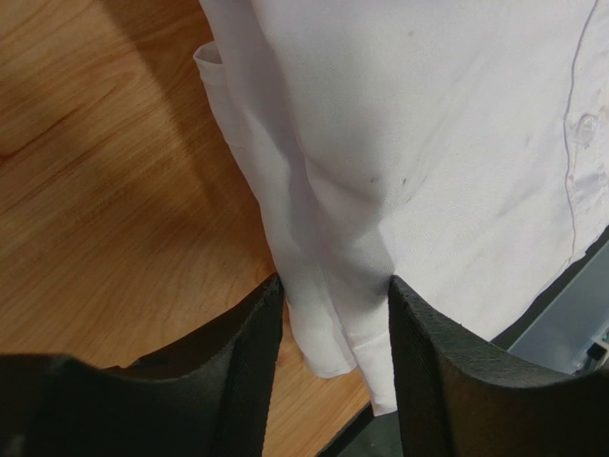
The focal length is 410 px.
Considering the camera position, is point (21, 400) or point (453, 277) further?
point (453, 277)

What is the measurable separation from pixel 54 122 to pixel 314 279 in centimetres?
8.6

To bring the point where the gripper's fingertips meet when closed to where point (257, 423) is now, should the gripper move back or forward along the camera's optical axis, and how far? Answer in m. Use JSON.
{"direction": "back", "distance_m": 0.053}

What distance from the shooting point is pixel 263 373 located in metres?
0.10

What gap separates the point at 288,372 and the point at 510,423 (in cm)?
17.7

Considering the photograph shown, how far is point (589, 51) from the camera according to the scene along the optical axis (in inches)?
6.43

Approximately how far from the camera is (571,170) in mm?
188

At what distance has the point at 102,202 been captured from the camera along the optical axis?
119 mm

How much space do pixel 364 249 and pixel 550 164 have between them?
0.11 m

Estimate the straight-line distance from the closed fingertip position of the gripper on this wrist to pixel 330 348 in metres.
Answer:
0.04

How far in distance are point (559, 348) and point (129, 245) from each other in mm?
618

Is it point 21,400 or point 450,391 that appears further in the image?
point 450,391

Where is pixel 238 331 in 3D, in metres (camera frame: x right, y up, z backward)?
(-0.014, -0.023, -0.092)

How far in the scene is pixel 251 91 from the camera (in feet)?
0.33

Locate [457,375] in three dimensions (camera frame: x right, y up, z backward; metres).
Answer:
(0.024, -0.023, -0.062)

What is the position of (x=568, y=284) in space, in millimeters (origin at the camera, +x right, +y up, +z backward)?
(288, -61, -424)

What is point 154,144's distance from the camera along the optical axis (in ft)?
0.39

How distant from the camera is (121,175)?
11.9 cm

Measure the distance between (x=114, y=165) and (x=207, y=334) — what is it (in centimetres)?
5.7

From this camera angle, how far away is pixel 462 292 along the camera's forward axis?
18.5 centimetres

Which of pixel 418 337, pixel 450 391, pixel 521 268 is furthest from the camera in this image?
pixel 521 268

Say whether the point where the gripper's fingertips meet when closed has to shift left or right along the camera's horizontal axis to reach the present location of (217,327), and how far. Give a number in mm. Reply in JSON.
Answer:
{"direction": "left", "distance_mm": 31}

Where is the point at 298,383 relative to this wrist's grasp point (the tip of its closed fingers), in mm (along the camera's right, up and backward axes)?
(-14, -63, -74)

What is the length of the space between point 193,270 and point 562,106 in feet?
0.55

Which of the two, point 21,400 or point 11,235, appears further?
point 11,235

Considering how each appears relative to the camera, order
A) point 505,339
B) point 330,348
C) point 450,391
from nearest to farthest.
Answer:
point 450,391 → point 330,348 → point 505,339

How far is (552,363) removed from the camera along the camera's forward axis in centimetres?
57.3
